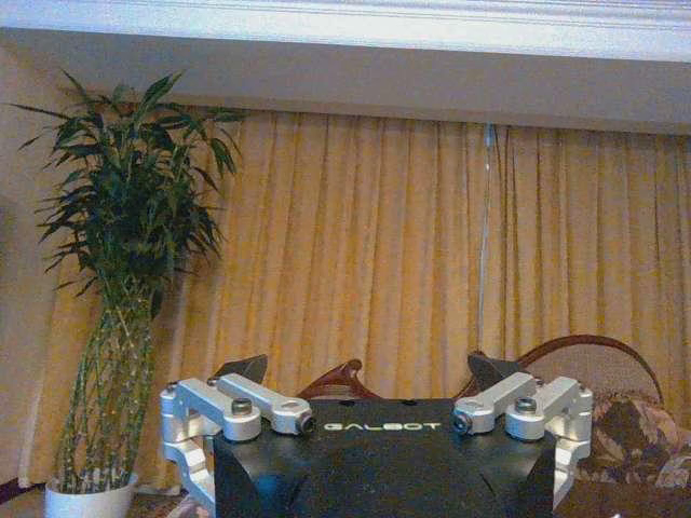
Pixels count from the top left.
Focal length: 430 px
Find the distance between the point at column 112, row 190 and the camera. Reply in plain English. Its depth is about 1.74 metres.
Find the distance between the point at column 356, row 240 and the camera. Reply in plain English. Its depth is about 2.53 metres.
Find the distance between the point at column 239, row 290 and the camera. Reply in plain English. Its depth is about 2.50 metres.
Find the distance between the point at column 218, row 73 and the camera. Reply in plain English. Its depth is about 2.20 metres.
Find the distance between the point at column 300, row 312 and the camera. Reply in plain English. Its depth is about 2.47 metres.
